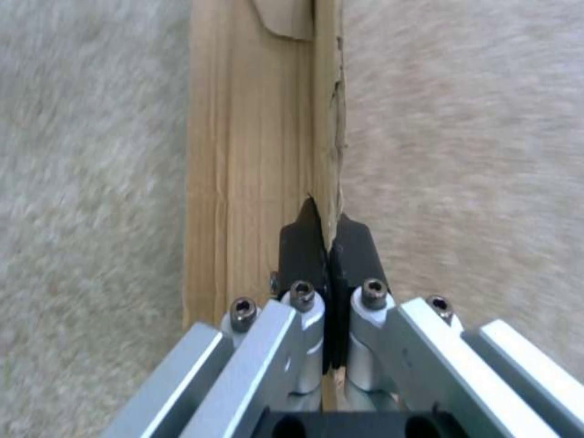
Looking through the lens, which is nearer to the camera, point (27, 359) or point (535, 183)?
point (27, 359)

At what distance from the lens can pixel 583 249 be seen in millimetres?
172

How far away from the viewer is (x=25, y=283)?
5.90 inches

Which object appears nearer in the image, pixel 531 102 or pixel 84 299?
pixel 84 299

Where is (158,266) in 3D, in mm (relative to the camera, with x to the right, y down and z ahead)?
(-70, 19, 155)

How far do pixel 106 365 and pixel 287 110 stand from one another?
0.452 feet

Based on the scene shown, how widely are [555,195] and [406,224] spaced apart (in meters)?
0.095

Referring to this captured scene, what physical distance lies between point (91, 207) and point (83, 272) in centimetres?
2.6

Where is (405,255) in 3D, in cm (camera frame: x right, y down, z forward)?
(6.3, 1.6, 16.4)

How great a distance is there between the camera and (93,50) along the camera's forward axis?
167 millimetres

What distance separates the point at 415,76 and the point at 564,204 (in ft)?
0.346

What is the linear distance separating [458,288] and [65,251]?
0.212 m

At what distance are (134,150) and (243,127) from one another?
0.060 meters

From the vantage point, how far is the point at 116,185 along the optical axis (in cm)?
15.9

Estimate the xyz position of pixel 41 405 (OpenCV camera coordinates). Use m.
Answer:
(-0.122, 0.069, 0.143)

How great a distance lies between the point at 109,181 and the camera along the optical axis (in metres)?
0.159

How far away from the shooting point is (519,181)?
6.87 inches

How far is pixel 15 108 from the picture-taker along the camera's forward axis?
0.528 ft

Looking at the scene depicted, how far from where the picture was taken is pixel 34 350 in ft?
0.479

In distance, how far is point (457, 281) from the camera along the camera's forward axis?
163mm
